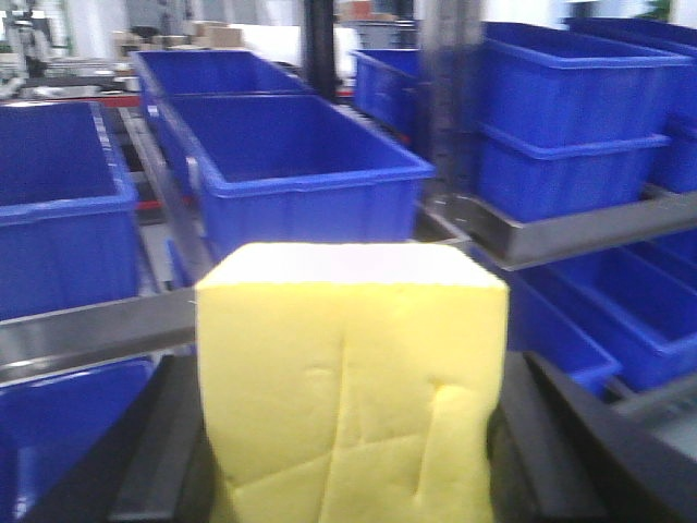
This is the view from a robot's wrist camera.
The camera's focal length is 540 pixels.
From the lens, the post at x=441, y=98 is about 977 millimeters away.
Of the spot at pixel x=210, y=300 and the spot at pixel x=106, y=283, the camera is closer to the spot at pixel x=210, y=300.
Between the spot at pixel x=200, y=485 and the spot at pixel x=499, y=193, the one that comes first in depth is the spot at pixel x=200, y=485.
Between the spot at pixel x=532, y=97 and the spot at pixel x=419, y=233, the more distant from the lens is the spot at pixel x=419, y=233.
